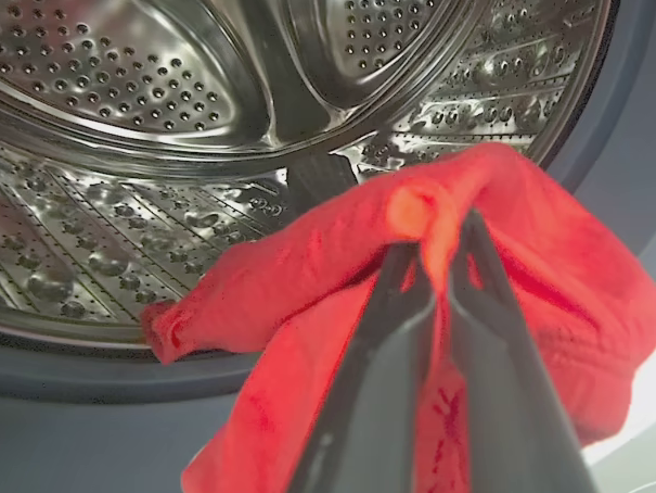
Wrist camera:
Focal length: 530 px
the point at (54, 415) depth estimate: 9.1 in
dist the point at (0, 487) to the point at (54, 415): 1.1 in
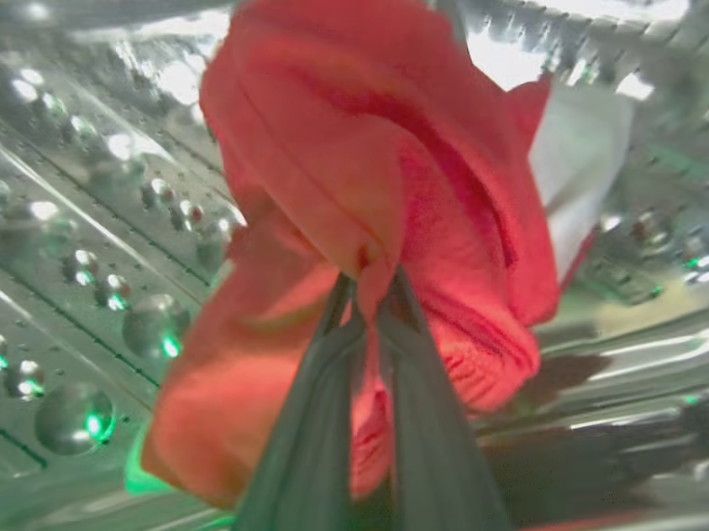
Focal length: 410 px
the point at (58, 425) depth estimate: 6.7 in
dist the point at (83, 303) to the point at (77, 393): 1.5 in
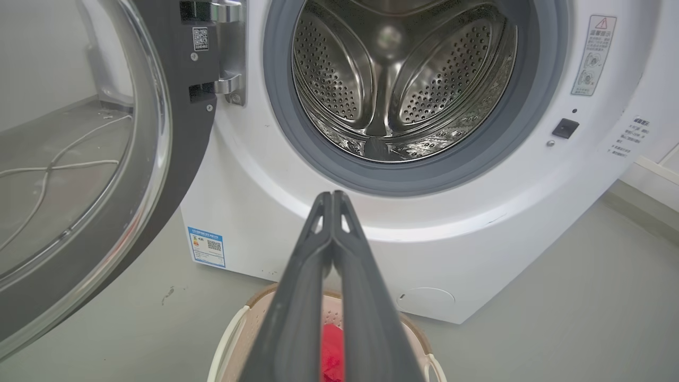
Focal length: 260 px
the point at (77, 260) depth estimate: 8.0 in
dist the point at (261, 175) to the point at (115, 181): 7.8 in
